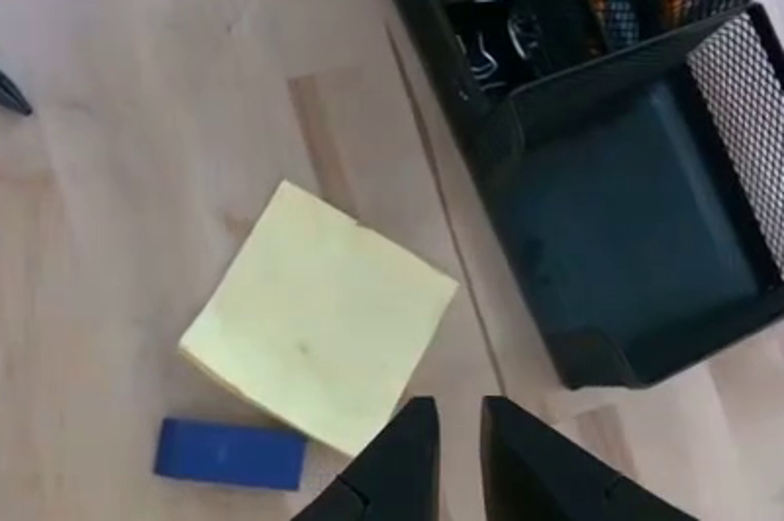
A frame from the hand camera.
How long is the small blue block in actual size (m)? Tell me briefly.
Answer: The overall length of the small blue block works out to 0.049 meters.
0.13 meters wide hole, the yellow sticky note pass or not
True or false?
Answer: True.
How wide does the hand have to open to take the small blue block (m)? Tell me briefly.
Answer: Width-wise, the small blue block comes in at 0.019 meters.
